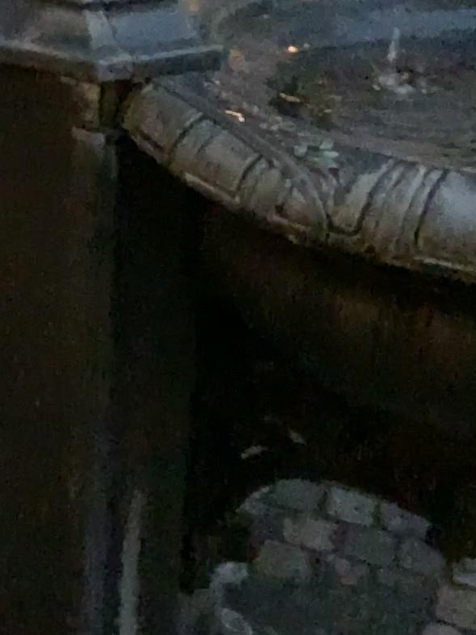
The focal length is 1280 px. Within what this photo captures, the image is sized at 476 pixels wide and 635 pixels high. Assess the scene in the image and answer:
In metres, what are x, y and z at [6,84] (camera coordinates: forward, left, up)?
(1.00, 0.18, 0.18)

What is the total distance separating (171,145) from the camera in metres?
0.90

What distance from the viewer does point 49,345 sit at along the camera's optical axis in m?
1.08

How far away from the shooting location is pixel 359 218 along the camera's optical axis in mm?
802

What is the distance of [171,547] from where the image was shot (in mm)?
1247

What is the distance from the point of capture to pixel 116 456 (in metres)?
1.12

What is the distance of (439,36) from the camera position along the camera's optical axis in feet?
4.01

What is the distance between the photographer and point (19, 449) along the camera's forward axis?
1.14 metres

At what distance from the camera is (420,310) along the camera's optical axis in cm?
89

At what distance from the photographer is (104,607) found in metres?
1.18
